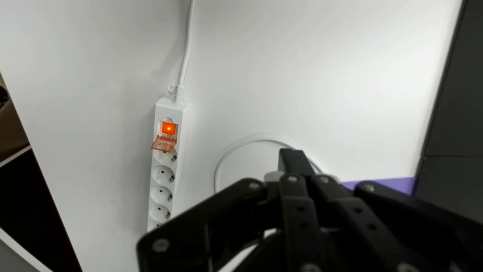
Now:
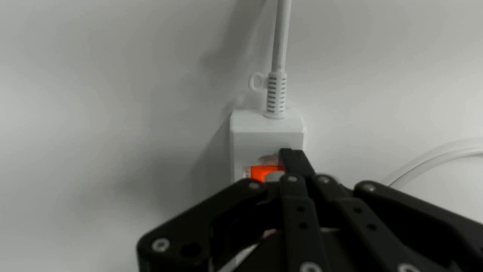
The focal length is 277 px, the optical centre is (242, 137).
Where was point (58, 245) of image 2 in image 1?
[68, 146]
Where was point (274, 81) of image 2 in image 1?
[177, 88]
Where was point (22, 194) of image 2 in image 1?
[57, 115]
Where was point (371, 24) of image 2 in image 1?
[223, 74]
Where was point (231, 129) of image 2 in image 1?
[156, 104]
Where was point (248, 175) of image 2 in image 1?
[161, 126]
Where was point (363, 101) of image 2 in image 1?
[220, 105]
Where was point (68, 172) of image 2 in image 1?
[82, 109]
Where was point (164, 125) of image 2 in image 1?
[131, 97]
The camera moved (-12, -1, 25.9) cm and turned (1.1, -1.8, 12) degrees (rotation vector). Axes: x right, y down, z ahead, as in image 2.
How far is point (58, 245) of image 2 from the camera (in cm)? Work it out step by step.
Match in image 1: (68, 146)
Lens distortion: small
With the camera's turn undone = (68, 146) rotated by (-1.1, 1.8, -12) degrees = (86, 186)
Shift in y = 186 - 245 = -59 px
Pixels from centre = 186 - 137 = 49 px
Depth = (focal length * move down - pixels from centre * move ahead) / shift = (277 * (-1) - 49 * 25.9) / (-59) = (-277 - 1269.1) / (-59) = -1546.1 / (-59) = 26.2 cm
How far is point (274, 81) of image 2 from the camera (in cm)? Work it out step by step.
Match in image 1: (177, 88)
Lens distortion: small
With the camera's turn undone = (177, 88) rotated by (-1.1, 1.8, -12) degrees = (178, 107)
Shift in x = 178 - 274 = -96 px
Pixels from centre = 178 - 242 = -64 px
Depth = (focal length * move right - pixels from centre * move ahead) / shift = (277 * (-12) - (-64) * 25.9) / (-96) = (-3324 - (-1657.6)) / (-96) = -1666.4 / (-96) = 17.4 cm
